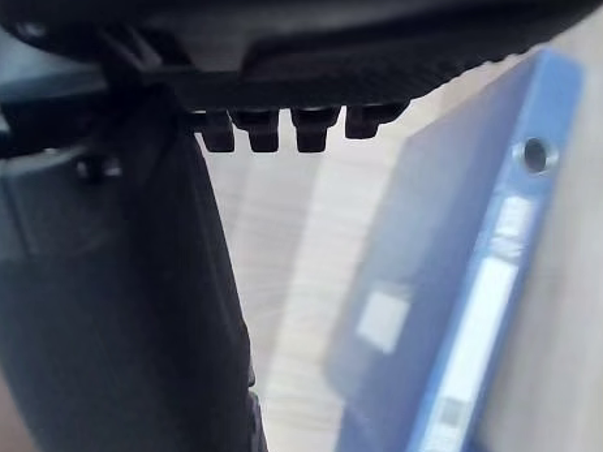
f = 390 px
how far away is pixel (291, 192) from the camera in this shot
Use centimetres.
44 cm

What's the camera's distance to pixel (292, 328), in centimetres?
45 cm

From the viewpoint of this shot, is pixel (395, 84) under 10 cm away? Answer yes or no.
yes

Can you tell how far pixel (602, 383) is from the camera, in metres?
0.23 m

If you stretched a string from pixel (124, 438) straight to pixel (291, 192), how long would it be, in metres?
0.39 m

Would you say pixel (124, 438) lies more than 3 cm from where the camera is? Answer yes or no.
yes

